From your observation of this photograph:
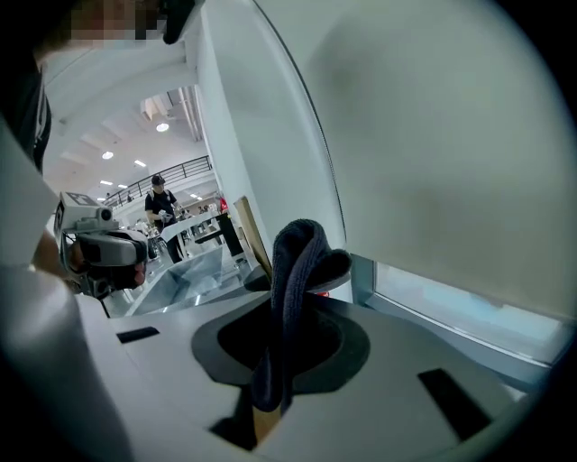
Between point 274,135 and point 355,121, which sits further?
point 274,135

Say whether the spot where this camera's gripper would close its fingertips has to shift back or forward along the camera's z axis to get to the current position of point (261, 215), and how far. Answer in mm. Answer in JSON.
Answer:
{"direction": "forward", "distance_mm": 200}

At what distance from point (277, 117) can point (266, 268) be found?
1.490 ft

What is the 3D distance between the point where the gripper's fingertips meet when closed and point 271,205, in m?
0.24

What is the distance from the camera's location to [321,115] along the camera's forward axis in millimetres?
290

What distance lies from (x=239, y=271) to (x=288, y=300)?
13.27 inches

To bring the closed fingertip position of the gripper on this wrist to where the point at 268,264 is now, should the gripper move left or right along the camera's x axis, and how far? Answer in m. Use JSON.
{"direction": "left", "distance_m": 0.059}

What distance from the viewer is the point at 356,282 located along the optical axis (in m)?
0.46

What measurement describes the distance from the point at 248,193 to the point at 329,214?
0.24 metres

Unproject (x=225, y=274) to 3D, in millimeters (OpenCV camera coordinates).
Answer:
(-192, 143, 381)

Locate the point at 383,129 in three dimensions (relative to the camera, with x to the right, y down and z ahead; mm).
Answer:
(177, -184, 187)

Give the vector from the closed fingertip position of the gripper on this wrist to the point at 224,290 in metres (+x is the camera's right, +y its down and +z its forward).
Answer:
(-0.151, 0.101, 0.196)

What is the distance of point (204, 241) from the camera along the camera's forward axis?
460 millimetres

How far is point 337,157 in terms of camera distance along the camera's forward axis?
0.31m

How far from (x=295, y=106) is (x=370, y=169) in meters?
0.28

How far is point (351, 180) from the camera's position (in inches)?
11.90

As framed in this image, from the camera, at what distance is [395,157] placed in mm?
192

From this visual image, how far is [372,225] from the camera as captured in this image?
0.29 meters

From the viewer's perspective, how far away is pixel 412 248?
216 millimetres

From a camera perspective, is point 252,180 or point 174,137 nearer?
point 252,180

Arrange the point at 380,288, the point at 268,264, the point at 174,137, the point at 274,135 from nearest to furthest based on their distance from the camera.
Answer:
1. the point at 274,135
2. the point at 268,264
3. the point at 380,288
4. the point at 174,137

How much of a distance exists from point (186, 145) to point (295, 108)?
7.59m

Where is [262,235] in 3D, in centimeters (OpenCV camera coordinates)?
(-7.1, 2.1, 37.0)

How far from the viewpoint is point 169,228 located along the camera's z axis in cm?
132.5

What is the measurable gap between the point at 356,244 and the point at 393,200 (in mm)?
166

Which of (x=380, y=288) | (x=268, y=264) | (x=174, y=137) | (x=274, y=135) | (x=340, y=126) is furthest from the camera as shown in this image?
(x=174, y=137)

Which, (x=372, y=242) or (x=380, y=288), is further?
(x=380, y=288)
